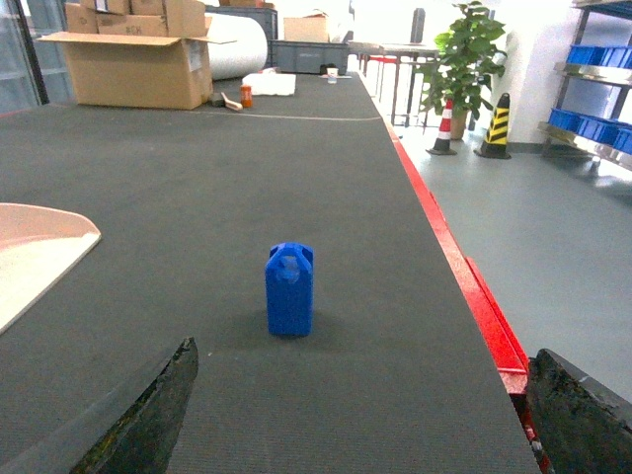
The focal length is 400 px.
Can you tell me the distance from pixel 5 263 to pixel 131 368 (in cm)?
29.4

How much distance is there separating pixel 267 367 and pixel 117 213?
45.9 cm

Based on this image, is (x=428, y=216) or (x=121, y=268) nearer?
(x=121, y=268)

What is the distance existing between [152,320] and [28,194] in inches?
20.01

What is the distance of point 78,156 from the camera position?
37.40 inches

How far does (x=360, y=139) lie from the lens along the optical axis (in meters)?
1.184

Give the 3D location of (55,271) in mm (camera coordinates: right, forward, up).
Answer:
(-341, 500, -34)

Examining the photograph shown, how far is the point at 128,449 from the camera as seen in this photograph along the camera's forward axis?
0.232 ft

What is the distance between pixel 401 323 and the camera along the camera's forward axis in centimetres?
43.9

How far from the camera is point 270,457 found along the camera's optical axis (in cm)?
29.8

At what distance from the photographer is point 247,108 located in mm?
1569

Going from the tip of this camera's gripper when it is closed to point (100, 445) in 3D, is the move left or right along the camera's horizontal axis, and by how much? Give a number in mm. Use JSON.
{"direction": "left", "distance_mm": 46}

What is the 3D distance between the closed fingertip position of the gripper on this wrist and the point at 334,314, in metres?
0.351

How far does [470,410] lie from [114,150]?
39.82 inches

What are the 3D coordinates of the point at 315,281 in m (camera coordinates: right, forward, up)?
(-0.011, 0.506, -0.048)

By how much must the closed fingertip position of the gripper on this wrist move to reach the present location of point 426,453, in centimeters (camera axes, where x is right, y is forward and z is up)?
(6.9, 20.2, -13.8)

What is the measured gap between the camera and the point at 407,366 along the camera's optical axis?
38.1cm

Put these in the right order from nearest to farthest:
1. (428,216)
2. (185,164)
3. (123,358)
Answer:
(123,358) → (428,216) → (185,164)

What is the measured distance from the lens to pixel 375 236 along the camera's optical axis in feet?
2.082

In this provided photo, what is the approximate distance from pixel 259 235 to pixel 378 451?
0.393 metres

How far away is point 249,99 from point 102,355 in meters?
1.397

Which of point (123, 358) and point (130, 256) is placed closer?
point (123, 358)

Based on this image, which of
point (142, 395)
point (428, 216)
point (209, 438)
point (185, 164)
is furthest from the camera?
point (185, 164)

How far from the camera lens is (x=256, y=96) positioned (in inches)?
73.76

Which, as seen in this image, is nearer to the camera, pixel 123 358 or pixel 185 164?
pixel 123 358

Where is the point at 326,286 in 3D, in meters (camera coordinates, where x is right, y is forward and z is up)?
(0.003, 0.498, -0.053)

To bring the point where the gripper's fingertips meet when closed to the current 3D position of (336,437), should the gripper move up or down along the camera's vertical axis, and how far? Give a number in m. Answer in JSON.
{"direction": "down", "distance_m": 0.131}
